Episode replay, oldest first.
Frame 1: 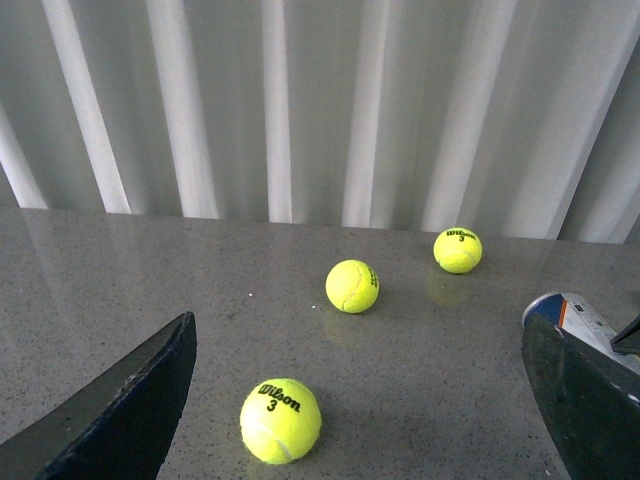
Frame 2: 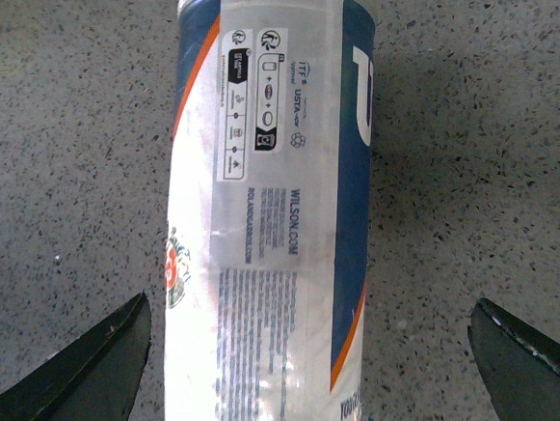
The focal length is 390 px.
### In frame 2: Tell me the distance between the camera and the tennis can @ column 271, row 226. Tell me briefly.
Estimated at 4.1 inches.

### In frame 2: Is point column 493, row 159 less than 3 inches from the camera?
Nope

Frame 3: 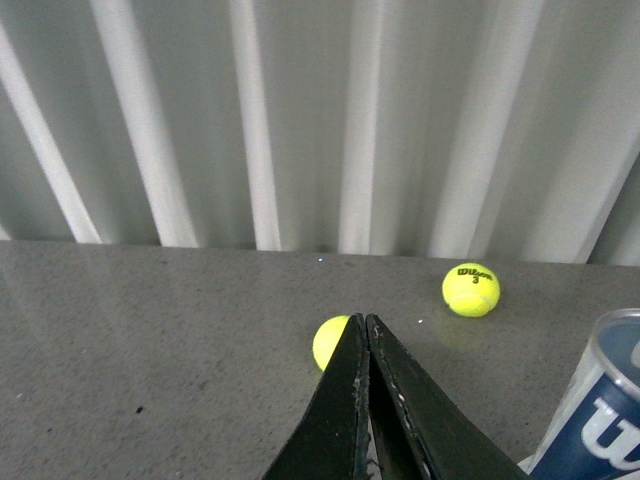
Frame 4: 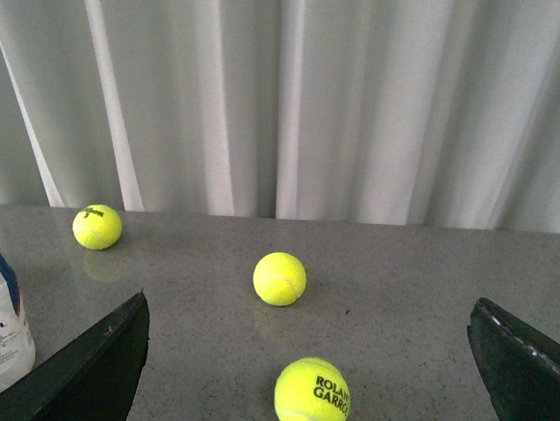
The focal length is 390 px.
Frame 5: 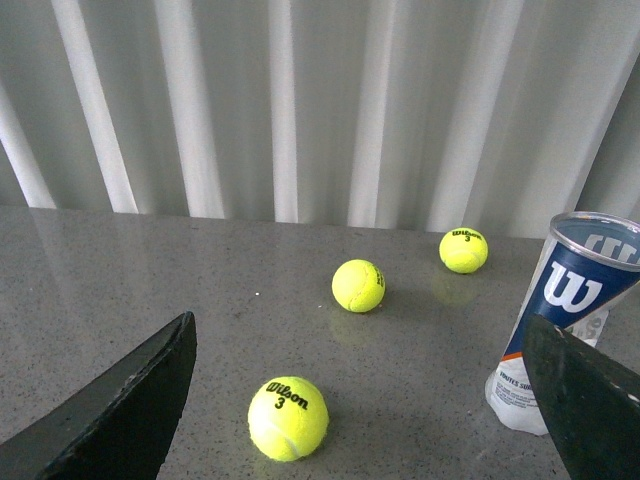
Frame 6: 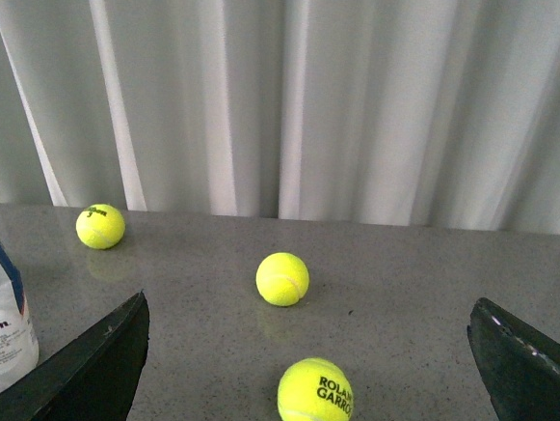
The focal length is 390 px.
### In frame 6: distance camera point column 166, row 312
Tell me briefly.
18.9 inches, roughly.

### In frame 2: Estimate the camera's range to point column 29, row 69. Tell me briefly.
9.2 inches or so.

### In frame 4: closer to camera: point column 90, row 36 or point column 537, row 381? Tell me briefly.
Point column 537, row 381, by the look of it.

